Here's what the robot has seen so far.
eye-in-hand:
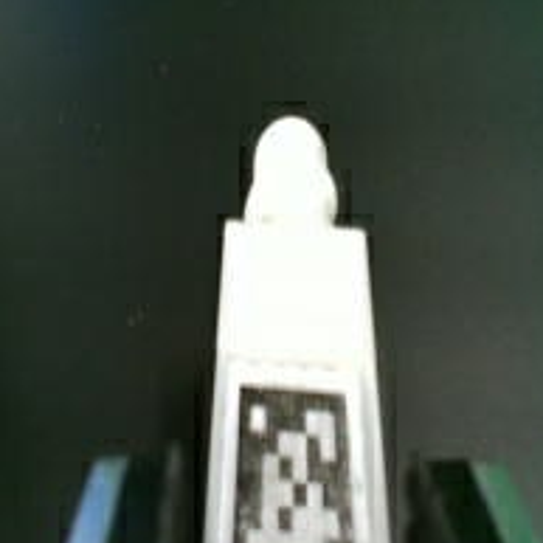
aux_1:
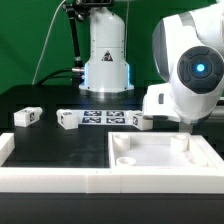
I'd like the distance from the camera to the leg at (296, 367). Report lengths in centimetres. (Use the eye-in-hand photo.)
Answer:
8.3 cm
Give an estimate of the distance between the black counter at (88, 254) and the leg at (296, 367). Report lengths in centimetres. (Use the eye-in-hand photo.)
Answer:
7.4 cm
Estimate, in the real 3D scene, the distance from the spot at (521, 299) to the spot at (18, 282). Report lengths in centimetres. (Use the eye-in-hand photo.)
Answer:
14.1 cm
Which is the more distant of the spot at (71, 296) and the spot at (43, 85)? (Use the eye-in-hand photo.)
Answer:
the spot at (43, 85)
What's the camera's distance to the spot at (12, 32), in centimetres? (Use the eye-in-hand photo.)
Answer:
16.1 cm
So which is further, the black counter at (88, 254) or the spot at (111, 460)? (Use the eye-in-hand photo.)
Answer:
the black counter at (88, 254)
